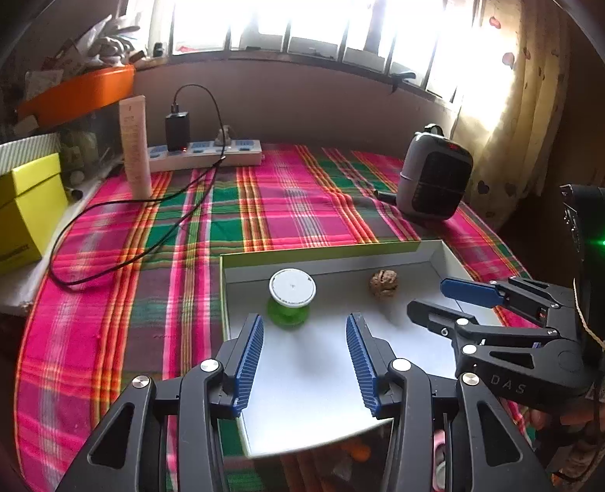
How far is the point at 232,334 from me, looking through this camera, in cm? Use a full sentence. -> Looking through the camera, the point at 232,334 is about 16.7 cm away.
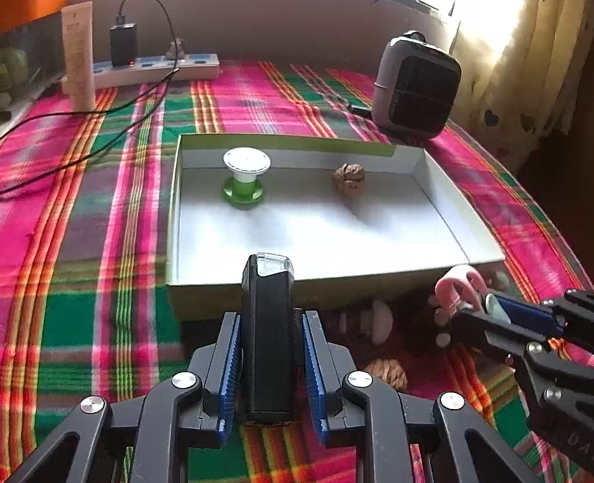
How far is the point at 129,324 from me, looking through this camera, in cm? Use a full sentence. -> Looking through the camera, the point at 129,324 is about 15.0 cm away.
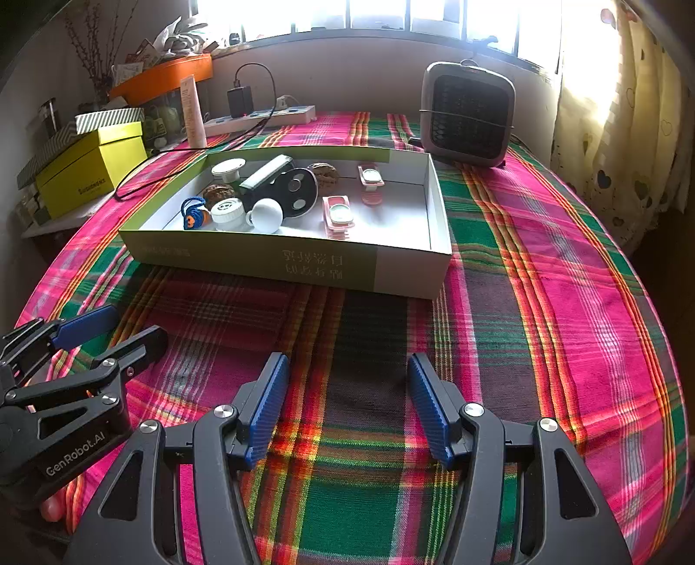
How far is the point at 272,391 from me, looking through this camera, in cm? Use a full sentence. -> Looking through the camera, the point at 272,391 is about 9.2 cm away.
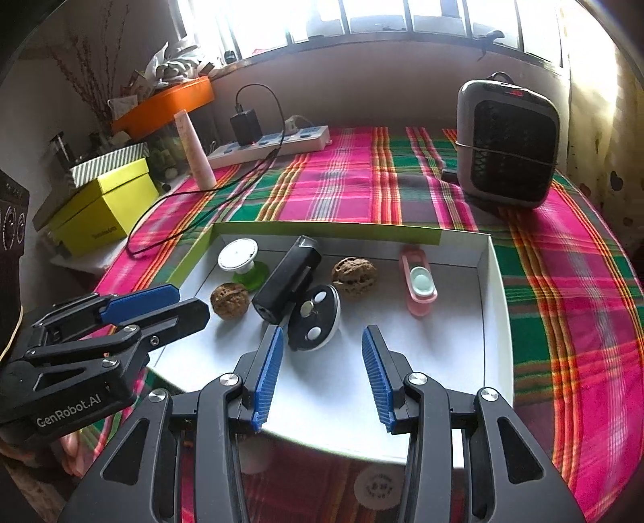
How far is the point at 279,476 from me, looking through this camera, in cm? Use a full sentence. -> Looking through the camera, the point at 279,476 is about 10.3 cm away.
